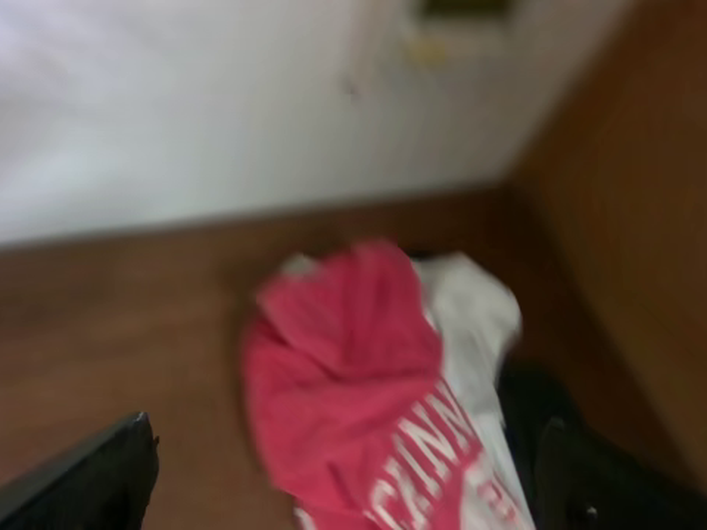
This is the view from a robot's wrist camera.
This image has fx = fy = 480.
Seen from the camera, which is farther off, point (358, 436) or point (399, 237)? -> Point (399, 237).
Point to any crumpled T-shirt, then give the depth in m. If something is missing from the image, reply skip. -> (351, 384), 0.314 m
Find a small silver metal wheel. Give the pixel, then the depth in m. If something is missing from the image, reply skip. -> skip
